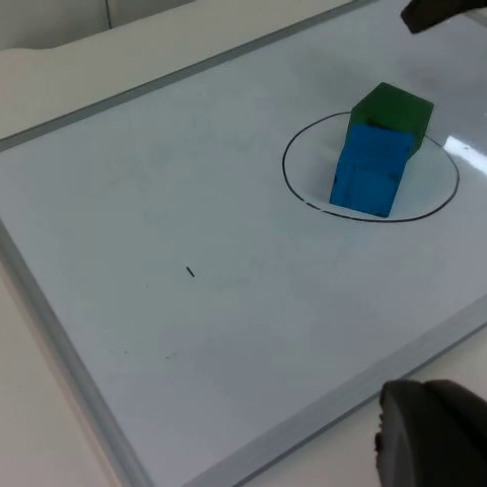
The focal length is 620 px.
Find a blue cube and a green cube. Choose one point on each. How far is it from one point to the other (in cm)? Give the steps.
Blue cube: at (374, 156), depth ≈ 48.3 cm
Green cube: at (391, 109), depth ≈ 51.8 cm
Gap in the image plane ≈ 5.1 cm
Depth gap = 51.8 - 48.3 = 3.5 cm
Straight-line distance = √(gap in the image plane² + depth gap²) = √(5.1² + 3.5²) = 6.2 cm
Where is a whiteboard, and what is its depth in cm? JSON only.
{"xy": [224, 311], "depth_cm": 45.9}
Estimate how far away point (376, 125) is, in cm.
51.4
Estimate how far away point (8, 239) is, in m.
0.518
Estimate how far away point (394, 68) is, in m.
0.645
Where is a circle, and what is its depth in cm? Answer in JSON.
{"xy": [429, 185], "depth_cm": 53.3}
